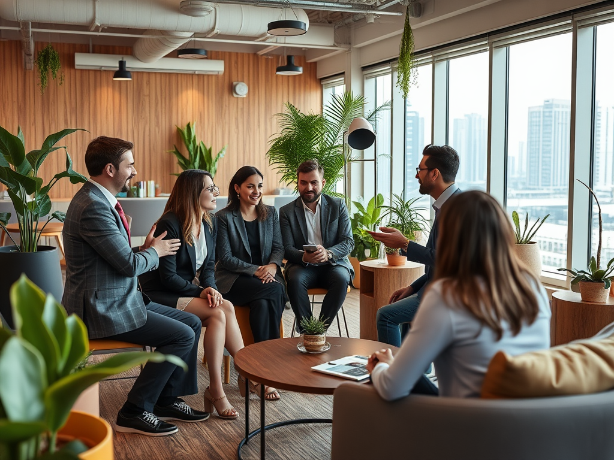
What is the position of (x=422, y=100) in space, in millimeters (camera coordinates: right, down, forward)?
(1336, -1496, 7191)

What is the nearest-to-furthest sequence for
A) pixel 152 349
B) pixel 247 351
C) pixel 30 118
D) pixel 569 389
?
pixel 569 389, pixel 247 351, pixel 152 349, pixel 30 118

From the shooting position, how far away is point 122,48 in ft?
29.3

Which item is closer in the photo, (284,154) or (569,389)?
(569,389)

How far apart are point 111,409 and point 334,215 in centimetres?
193

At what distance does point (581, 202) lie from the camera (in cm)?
491

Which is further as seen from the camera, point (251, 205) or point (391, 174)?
point (391, 174)

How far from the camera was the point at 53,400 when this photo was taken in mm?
1034

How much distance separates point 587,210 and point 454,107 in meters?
2.19

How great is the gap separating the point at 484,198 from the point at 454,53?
518 cm

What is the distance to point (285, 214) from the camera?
14.0ft

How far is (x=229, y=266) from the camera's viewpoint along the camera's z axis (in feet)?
12.7

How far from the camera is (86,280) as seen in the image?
9.37 feet

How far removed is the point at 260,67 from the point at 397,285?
6.09 meters

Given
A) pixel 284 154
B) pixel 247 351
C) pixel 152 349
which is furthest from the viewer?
pixel 284 154

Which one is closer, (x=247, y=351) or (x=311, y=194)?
(x=247, y=351)

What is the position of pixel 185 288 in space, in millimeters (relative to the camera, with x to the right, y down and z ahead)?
(-683, 332, 3496)

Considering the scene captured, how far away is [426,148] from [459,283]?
7.13 feet

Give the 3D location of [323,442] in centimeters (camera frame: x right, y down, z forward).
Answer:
(8, 101, 295)

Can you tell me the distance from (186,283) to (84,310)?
29.4 inches

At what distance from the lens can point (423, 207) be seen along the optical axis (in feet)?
23.1

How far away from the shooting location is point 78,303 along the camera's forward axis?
2842mm

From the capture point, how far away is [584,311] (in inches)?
144
